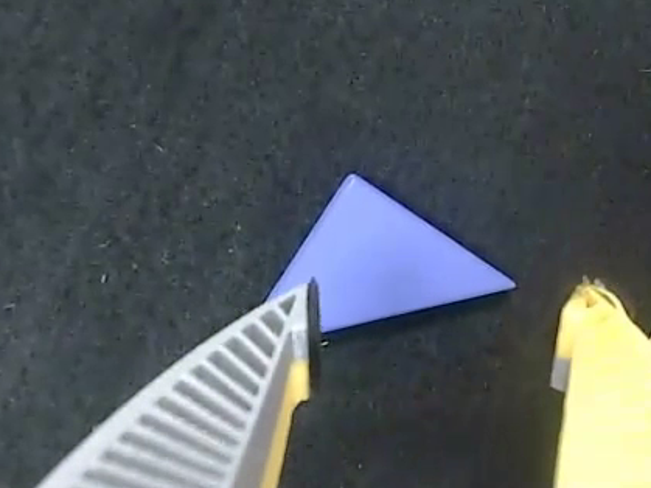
**Range to the dark blue triangle at (379, 257)?**
0.151 metres

**Using depth, how far is the dark blue triangle at (379, 257) from the surface at (515, 348)?**
0.045 metres

**Need depth of the surface at (642, 308) from the camera.**
0.174 metres

**For this image, determine the depth of the surface at (515, 348).**
0.170 metres

